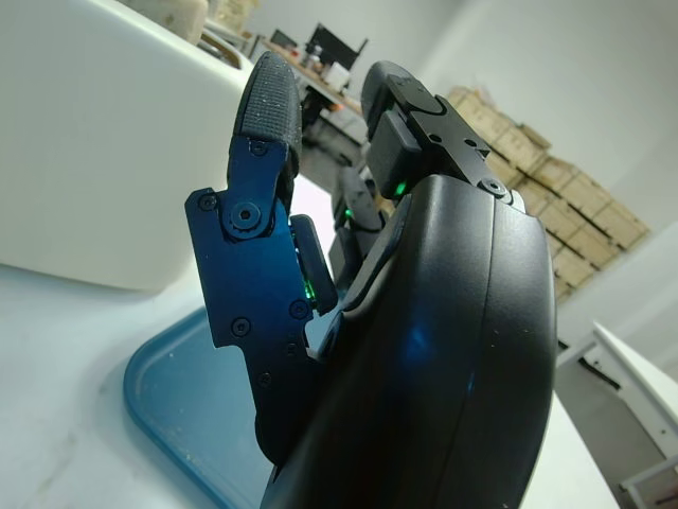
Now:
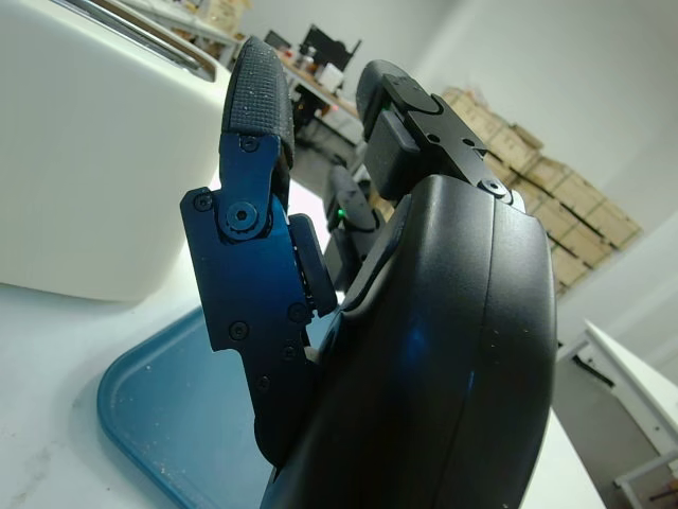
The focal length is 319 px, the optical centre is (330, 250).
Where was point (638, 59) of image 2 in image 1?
[646, 60]
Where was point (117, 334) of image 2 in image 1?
[139, 322]
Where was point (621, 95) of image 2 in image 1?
[629, 96]
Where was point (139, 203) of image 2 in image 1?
[165, 190]
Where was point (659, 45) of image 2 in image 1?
[668, 45]
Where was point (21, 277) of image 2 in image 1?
[46, 263]
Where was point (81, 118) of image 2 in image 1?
[113, 102]
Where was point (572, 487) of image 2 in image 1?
[585, 485]
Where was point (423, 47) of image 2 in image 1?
[429, 46]
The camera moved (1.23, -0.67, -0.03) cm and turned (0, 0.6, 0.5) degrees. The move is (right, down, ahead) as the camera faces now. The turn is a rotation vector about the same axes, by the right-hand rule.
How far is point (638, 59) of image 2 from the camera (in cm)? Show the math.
In image 1: (646, 60)
Lens distortion: too large to triangulate
Estimated depth ≈ 265.6 cm
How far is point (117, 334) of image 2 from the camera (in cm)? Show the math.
In image 1: (139, 322)
Lens distortion: small
Corrected for the turn = (139, 322) rotated by (0, -0.6, -0.5) degrees = (135, 324)
Disparity in x = 135 − 117 = 18 px
Pixels from centre = 135 − 330 = -195 px
Depth = (focal length × move right − pixels from centre × move ahead) / disparity = (319 × 1.23 − (-195) × (-0.03)) / 18 = (392.37 − 5.85) / 18 = 386.52 / 18 = 21.5 cm
